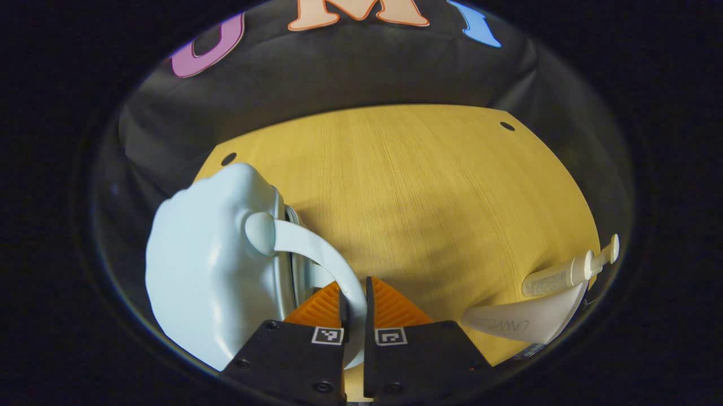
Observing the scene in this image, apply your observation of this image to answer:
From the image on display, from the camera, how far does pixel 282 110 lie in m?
0.38

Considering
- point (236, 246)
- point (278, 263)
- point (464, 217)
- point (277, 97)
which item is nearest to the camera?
point (236, 246)

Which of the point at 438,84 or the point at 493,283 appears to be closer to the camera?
the point at 493,283

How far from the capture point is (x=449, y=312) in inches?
7.40

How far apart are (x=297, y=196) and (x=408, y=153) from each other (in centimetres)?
24.5

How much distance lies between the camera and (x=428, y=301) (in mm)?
203

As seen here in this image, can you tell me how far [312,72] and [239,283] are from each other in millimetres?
449

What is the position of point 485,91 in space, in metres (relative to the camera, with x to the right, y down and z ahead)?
(0.374, -0.390, 0.331)

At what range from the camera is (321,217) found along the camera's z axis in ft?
0.96

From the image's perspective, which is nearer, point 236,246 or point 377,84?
point 236,246

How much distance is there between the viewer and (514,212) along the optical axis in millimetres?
254

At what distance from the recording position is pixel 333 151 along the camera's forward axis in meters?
0.38

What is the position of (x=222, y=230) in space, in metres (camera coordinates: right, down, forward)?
(-0.108, 0.022, 0.111)

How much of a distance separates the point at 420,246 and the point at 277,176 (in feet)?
1.06

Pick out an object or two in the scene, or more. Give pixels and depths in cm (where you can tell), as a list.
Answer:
- yellow wooden counter [429, 186]: 30.5 cm
- cream squeeze tube [522, 321]
- slim pump bottle [565, 275]
- pale blue suitcase [209, 265]

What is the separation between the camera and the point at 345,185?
32.5 cm

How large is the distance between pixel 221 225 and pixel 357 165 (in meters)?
0.28

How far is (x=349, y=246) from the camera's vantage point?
0.26 meters
